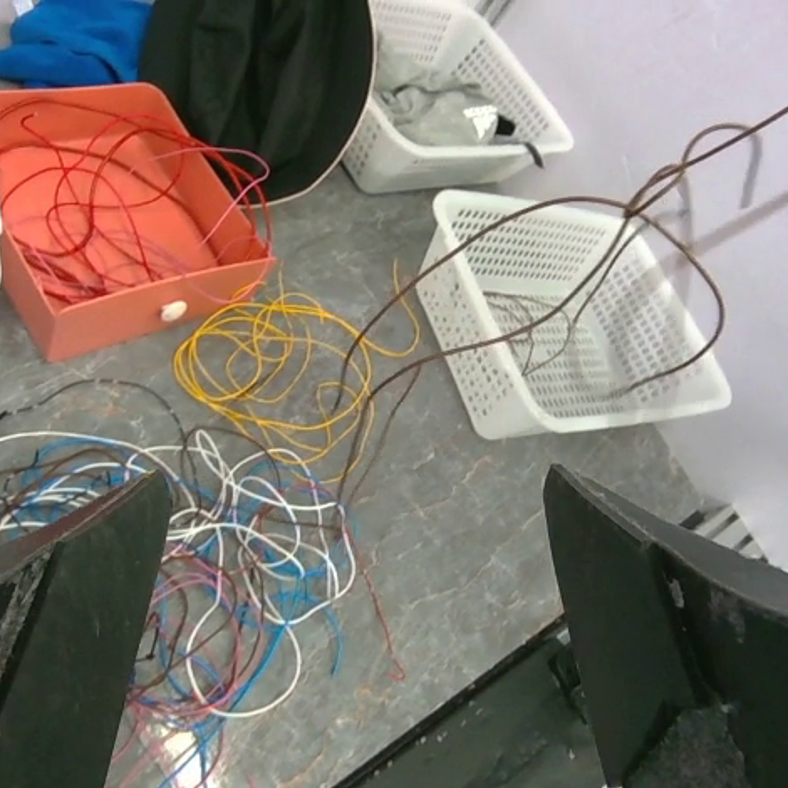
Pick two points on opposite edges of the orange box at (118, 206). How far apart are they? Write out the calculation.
Physical size ~ 20.8 cm
Opposite edges: (83, 87), (156, 331)
Size in pixels = sqrt((156 - 83)**2 + (331 - 87)**2) = 255 px
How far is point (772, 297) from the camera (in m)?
0.733
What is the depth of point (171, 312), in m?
0.492
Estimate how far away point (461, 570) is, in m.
0.560
